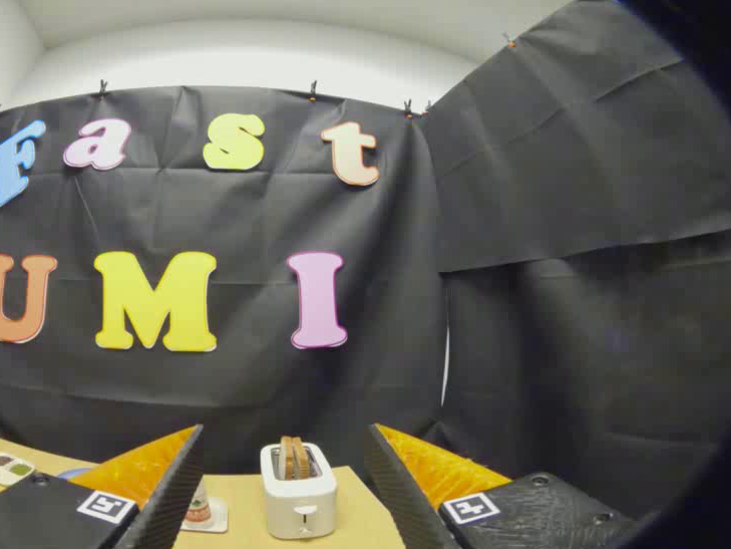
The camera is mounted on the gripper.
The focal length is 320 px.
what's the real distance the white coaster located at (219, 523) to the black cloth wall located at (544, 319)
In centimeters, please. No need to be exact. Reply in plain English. About 82 centimeters apart.
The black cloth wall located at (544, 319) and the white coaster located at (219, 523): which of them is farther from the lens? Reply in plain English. The more distant is the black cloth wall.
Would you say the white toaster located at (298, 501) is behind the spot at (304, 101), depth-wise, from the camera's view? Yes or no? No.
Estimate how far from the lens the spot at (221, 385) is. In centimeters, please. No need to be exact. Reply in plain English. About 73 centimeters.
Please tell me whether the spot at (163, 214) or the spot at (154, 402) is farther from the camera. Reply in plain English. Looks like the spot at (163, 214).
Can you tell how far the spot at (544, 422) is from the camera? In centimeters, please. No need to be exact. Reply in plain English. About 58 centimeters from the camera.
